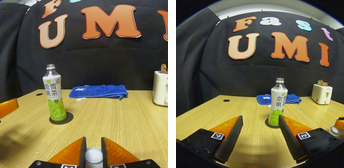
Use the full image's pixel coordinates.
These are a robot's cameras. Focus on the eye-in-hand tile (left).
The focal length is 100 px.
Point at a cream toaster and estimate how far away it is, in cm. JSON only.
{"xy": [167, 88], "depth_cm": 35.9}
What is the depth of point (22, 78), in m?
0.857
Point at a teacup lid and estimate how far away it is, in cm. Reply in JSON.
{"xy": [94, 156], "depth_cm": 10.1}
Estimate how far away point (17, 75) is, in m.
0.842
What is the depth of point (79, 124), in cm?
31.7
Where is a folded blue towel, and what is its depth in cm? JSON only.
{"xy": [98, 91], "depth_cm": 62.1}
